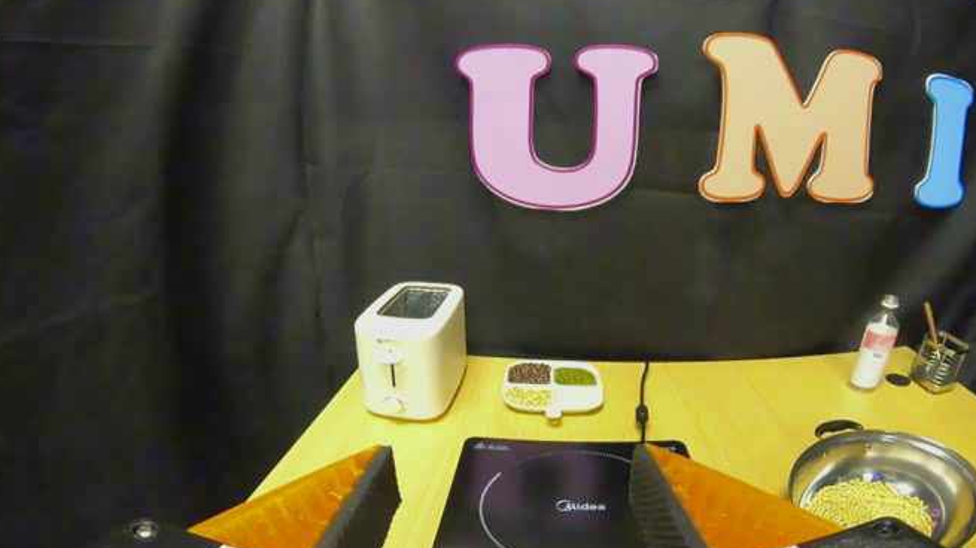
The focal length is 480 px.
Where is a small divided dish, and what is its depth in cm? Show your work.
Position in the image: (552, 387)
Edge pixels: (502, 388), (602, 392)
Span in the image = sqrt((602 - 502)^2 + (392 - 388)^2) = 100 px
Real span: about 15.2 cm
Depth = focal length * real span / span in the image = 480 * 15.2 / 100 = 73.0 cm
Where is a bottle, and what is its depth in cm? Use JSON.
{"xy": [882, 325], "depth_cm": 59.3}
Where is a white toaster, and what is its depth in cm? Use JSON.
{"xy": [413, 355], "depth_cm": 57.6}
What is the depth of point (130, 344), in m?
0.486
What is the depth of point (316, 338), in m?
0.803
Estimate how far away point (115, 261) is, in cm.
46.5
